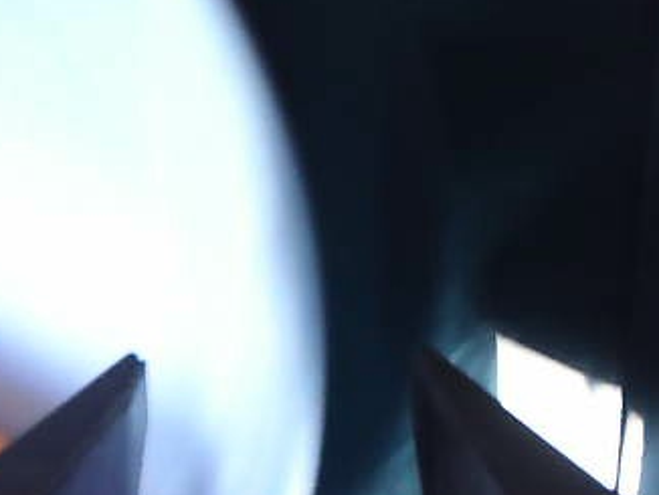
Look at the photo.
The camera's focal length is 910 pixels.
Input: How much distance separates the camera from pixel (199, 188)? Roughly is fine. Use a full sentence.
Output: Measured from the camera, pixel (199, 188) is 0.15 m away.
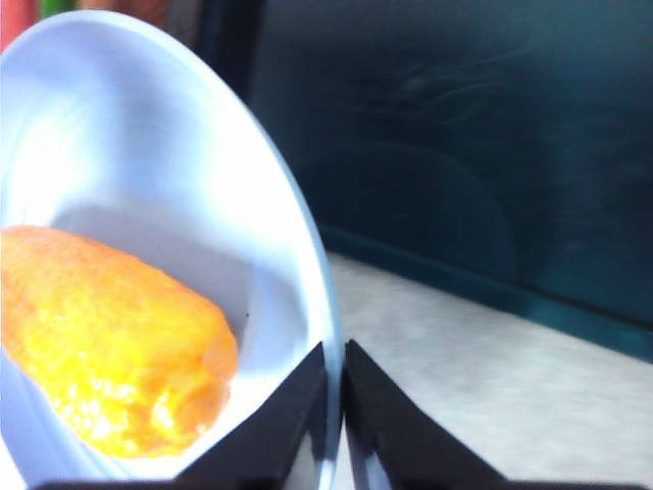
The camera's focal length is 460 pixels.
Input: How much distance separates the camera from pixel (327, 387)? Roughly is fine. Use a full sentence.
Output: Measured from the camera, pixel (327, 387) is 0.10 m away.
